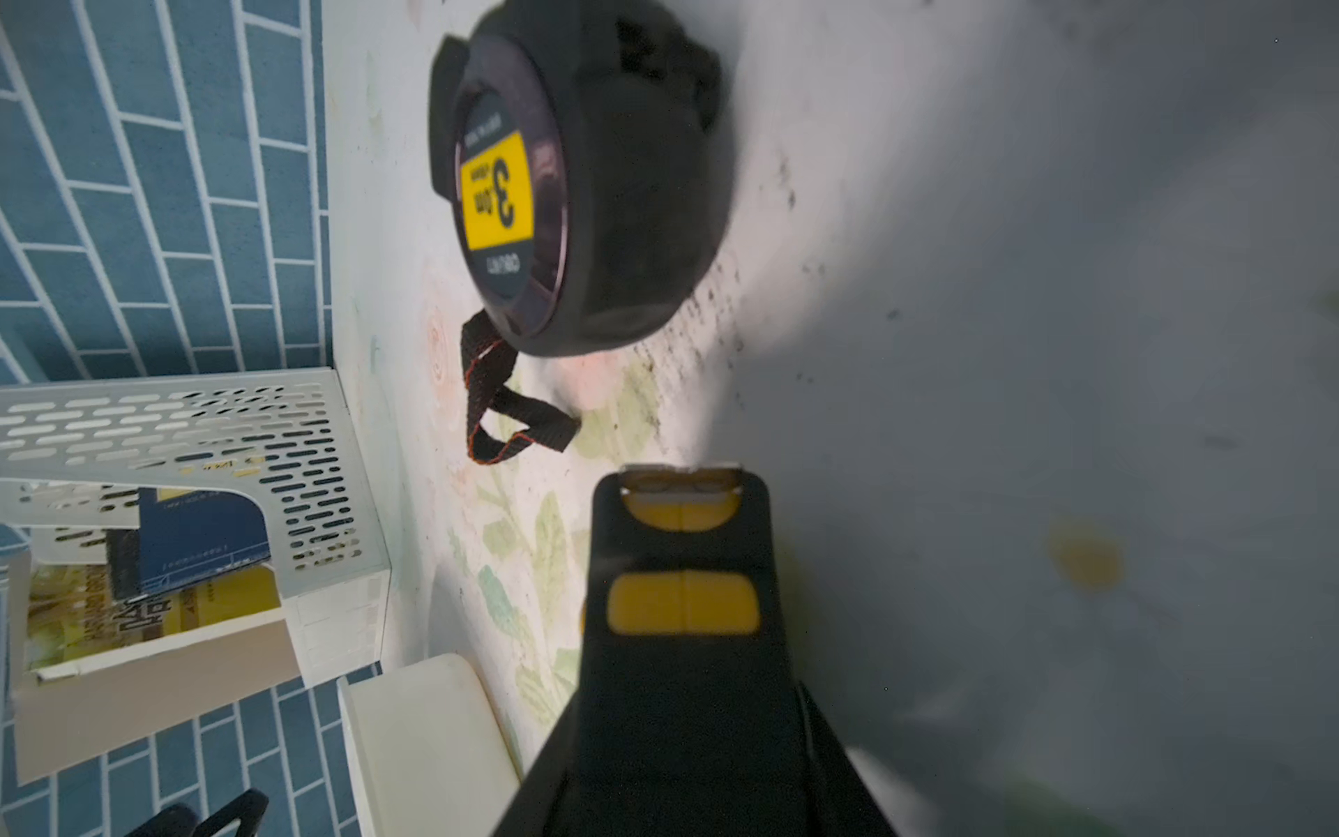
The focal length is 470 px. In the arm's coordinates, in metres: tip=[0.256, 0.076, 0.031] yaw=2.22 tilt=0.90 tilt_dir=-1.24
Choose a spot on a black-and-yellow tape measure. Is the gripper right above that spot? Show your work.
Black-and-yellow tape measure: at (614, 210)
Going straight down, the gripper lands at: (750, 657)
Offset right in the image ≈ -0.005 m
Offset up in the image ≈ 0.086 m
Image right, in the arm's axes = (cos(yaw), sin(yaw)) = (cos(2.22), sin(2.22)) = (-0.605, 0.797)
Image up, in the arm's axes = (-sin(yaw), cos(yaw)) = (-0.797, -0.605)
Move = offset right × image right + offset up × image up = -0.005 × (-0.605, 0.797) + 0.086 × (-0.797, -0.605) = (-0.066, -0.056) m
Goal = tip + move = (0.256, 0.076) + (-0.066, -0.056) = (0.190, 0.020) m
Distance to move = √((-0.066)² + (-0.056)²) = 0.087 m
Lined up (within 0.02 m)? 0.087 ≥ 0.02, so no
